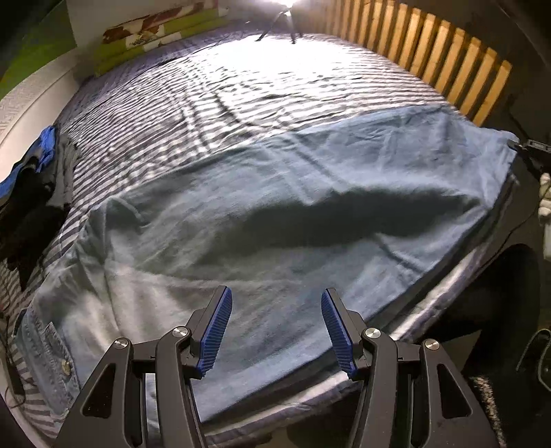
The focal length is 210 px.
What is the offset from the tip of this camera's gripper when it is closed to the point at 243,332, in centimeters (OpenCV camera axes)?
(-2.8, 5.1, 3.3)

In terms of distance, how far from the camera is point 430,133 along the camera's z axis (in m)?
0.282

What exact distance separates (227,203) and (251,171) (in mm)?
48

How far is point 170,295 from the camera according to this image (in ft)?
0.592

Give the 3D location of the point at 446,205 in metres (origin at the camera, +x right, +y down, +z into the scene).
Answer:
(0.222, -0.034, 0.209)

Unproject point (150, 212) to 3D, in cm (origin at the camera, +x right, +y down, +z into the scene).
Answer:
(-14.5, -2.1, 21.3)

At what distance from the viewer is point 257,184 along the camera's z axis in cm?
21.6

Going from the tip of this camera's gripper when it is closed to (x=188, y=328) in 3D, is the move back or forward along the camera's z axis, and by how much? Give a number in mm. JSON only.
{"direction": "back", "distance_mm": 54}

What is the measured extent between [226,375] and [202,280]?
3.59 inches

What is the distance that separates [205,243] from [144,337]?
0.118 meters

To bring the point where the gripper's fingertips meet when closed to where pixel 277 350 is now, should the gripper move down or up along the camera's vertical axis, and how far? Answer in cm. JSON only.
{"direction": "down", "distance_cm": 6.3}

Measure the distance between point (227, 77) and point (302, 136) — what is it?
0.279 meters

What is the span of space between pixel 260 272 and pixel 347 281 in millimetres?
78

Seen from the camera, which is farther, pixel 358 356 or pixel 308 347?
pixel 308 347

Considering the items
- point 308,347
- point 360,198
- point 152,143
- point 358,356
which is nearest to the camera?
point 358,356

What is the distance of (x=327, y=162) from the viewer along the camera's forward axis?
23.9 centimetres

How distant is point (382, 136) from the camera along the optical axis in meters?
0.270

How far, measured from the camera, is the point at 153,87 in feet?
1.271

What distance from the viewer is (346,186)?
0.211 metres

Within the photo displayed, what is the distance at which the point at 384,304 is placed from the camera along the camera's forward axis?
160 mm

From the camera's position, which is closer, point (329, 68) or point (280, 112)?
point (280, 112)

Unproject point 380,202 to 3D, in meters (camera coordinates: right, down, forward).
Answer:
(0.111, -0.030, 0.205)

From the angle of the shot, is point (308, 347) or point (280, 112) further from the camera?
point (280, 112)

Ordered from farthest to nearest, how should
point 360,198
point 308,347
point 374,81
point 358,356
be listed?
point 374,81 > point 360,198 > point 308,347 > point 358,356

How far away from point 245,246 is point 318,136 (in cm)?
18.2

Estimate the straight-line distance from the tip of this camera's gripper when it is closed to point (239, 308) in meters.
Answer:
0.063

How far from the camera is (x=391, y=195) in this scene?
0.683 ft
